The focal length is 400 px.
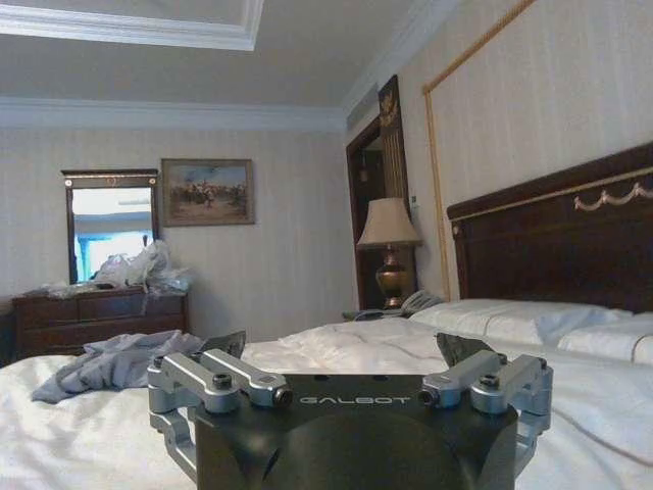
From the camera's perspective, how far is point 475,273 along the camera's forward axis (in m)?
2.089

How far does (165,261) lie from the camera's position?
3.105 meters

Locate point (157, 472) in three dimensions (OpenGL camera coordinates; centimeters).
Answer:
(-24.1, -33.0, -58.1)

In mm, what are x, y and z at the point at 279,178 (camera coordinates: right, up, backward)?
(-411, 669, -3840)

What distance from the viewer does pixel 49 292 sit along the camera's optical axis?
113.33 inches

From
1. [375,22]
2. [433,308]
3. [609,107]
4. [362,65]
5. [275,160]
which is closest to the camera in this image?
[609,107]

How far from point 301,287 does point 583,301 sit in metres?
2.597

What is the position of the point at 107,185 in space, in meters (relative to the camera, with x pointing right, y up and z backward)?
(-1.826, 0.534, -3.382)

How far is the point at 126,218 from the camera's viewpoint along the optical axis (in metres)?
3.407

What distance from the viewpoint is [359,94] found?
3.566 metres

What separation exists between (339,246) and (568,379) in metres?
3.325

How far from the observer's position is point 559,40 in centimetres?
157.4

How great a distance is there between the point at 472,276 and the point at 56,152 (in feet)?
11.198

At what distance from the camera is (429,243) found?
2.617 m

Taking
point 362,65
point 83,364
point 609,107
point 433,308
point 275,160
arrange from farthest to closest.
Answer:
point 275,160 > point 362,65 > point 433,308 > point 609,107 > point 83,364

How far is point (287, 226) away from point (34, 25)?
7.578 ft

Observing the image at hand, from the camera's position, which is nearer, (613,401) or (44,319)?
(613,401)

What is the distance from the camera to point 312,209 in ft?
12.798

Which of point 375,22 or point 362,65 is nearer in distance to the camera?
point 375,22

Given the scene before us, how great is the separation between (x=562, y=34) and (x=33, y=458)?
206.5cm

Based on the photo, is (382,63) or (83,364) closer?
(83,364)

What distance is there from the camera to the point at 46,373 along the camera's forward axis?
4.289 ft

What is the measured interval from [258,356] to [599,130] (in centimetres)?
147.9
